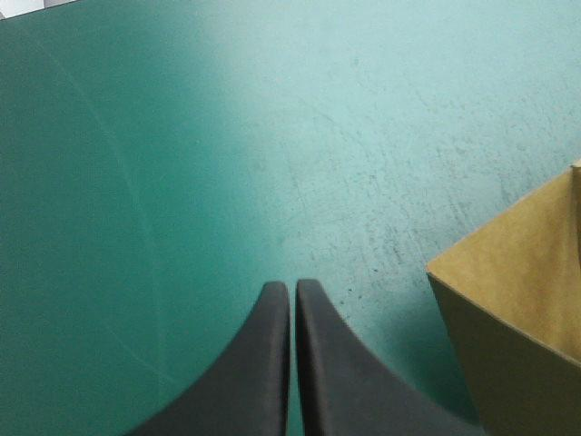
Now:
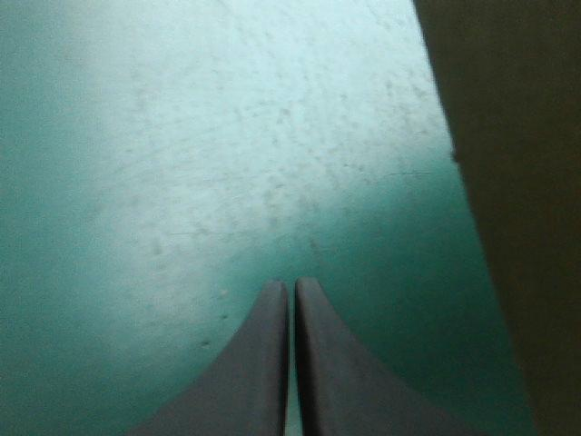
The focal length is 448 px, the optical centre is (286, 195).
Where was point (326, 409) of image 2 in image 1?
on the gripper
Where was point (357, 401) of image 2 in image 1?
on the gripper
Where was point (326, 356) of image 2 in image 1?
on the gripper
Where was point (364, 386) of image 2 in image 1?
on the gripper
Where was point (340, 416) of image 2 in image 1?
on the gripper
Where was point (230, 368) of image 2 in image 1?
on the gripper
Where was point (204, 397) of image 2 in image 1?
on the gripper
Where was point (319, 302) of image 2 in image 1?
on the gripper
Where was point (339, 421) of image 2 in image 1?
on the gripper
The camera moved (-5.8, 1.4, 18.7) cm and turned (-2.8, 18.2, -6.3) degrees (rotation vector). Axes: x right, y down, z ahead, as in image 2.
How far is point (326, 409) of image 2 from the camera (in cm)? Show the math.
Same point in image 1: it moves with the camera, so can't triangulate
Depth by eye ≈ 6.4 cm
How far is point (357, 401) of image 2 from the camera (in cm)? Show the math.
Same point in image 1: it moves with the camera, so can't triangulate
Depth by eye ≈ 6.6 cm
